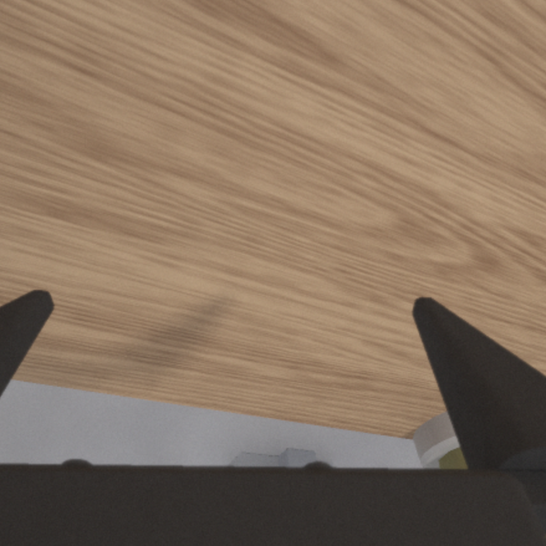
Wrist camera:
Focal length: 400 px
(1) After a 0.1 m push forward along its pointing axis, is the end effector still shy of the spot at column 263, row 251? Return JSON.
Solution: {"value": false}
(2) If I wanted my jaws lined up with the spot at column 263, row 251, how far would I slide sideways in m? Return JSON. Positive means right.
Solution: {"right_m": 0.005}
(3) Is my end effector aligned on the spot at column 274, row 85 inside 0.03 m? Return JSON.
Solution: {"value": false}
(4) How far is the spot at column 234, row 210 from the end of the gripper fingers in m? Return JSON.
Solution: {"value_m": 0.053}
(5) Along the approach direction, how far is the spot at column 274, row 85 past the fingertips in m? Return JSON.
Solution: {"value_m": 0.046}
